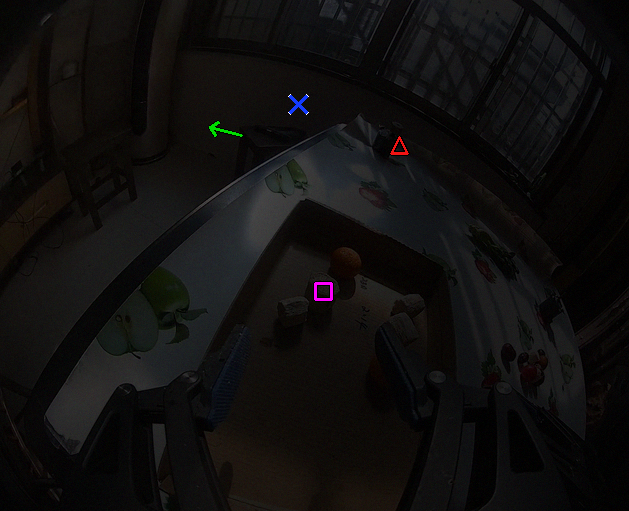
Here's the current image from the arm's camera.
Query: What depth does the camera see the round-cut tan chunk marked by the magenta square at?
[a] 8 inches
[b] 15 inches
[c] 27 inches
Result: [a]
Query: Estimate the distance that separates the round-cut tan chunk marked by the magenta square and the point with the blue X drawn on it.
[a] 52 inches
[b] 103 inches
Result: [a]
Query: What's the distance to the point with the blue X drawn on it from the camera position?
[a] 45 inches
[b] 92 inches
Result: [a]
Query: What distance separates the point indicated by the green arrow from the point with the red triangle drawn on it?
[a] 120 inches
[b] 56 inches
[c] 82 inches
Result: [b]
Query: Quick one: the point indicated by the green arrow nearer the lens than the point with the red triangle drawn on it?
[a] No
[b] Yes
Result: [a]
